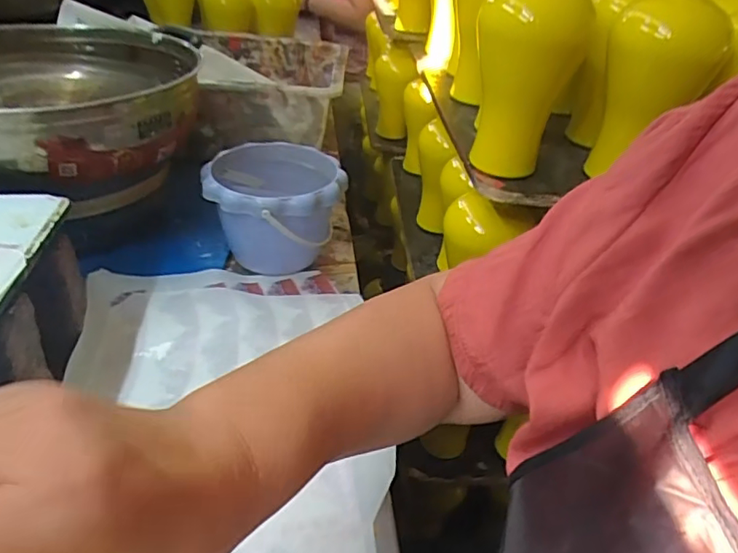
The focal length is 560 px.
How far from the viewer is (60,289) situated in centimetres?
47.8

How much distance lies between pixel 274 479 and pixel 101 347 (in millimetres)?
399

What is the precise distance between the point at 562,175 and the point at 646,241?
0.391m

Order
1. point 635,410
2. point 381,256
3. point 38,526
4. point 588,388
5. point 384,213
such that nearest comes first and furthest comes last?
point 38,526 < point 635,410 < point 588,388 < point 381,256 < point 384,213

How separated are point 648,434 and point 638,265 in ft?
0.236

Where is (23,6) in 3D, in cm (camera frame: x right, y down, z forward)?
(-67.8, -52.9, 109.7)

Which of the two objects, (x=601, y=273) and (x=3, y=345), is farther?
(x=3, y=345)

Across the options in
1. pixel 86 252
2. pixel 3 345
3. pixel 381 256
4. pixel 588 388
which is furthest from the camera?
pixel 381 256

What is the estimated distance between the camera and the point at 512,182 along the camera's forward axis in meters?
0.555

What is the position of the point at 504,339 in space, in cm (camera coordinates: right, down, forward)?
(7.5, 3.5, 30.9)

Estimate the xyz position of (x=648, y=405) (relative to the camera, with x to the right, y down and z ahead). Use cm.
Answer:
(11.7, 5.4, 23.4)

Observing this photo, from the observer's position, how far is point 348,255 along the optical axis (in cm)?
74.5

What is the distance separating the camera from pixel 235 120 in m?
0.927

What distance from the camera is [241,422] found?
8.91 inches

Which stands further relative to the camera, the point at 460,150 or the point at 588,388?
the point at 460,150

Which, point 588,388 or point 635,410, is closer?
point 635,410

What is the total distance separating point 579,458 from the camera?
0.837 feet

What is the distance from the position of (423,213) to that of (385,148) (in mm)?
470

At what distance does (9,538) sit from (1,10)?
1295mm

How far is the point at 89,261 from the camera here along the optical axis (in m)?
0.619

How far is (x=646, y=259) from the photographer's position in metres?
0.246

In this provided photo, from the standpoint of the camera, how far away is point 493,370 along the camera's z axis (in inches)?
12.38

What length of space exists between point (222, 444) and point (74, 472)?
0.074 m
